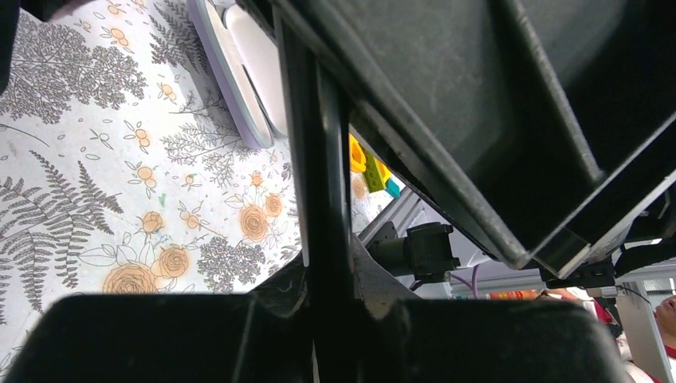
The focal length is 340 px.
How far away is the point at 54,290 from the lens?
0.751ft

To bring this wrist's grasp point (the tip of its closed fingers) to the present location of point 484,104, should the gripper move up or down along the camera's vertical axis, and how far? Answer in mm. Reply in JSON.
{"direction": "up", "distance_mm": 36}

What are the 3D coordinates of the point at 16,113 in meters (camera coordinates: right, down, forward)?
(-0.224, -0.057, 0.236)

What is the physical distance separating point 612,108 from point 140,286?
1.022ft

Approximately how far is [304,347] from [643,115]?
0.086 metres

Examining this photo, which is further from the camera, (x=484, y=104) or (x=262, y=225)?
(x=262, y=225)

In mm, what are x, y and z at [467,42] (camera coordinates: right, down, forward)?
(22, -26, 58)

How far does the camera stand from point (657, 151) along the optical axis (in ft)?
0.245

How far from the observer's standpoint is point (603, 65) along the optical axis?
2.81 inches

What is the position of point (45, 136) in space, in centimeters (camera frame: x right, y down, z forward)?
(-21.3, -4.3, 24.6)

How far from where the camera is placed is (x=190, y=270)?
1.026 ft

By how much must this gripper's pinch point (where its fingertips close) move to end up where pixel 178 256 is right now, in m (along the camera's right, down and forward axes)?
(-0.143, 0.036, 0.158)

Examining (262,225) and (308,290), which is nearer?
(308,290)

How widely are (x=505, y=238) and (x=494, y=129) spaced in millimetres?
22

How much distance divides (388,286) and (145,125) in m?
0.307

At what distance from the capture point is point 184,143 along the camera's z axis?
1.116ft

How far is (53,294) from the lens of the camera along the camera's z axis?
22.8 cm

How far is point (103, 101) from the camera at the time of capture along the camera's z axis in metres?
0.285

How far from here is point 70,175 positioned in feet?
0.829

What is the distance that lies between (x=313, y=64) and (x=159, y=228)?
292mm

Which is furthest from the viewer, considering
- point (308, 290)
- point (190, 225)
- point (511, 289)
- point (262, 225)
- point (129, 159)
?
point (511, 289)

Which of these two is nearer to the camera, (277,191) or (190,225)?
(190,225)

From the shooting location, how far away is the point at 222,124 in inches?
15.22

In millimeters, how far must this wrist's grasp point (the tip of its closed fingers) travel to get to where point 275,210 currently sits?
285

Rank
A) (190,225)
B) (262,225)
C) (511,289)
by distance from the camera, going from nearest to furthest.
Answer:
(190,225)
(262,225)
(511,289)

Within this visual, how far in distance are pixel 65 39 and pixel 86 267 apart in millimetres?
184

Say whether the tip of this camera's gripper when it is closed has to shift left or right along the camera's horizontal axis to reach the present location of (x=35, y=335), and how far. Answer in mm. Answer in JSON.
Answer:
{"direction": "left", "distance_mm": 27}
